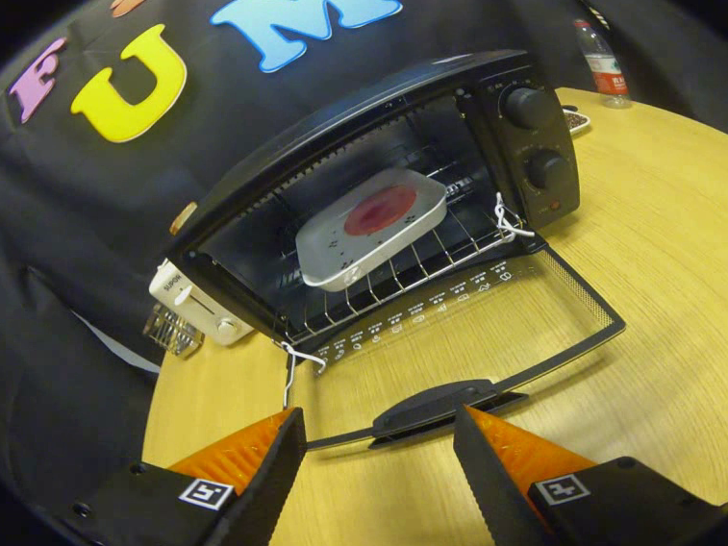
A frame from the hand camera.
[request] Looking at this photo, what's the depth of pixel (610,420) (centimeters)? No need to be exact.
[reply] Around 12 cm
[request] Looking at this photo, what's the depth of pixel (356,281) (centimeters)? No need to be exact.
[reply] Around 28 cm
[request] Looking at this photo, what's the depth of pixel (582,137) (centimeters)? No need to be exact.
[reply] Around 34 cm
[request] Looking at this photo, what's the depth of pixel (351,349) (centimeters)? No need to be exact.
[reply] Around 27 cm
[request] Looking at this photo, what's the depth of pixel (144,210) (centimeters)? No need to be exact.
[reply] Around 56 cm
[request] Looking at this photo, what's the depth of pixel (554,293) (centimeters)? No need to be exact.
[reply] Around 21 cm
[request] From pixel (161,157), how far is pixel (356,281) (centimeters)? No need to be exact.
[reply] Around 57 cm
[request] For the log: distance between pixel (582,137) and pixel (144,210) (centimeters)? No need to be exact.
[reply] Around 87 cm
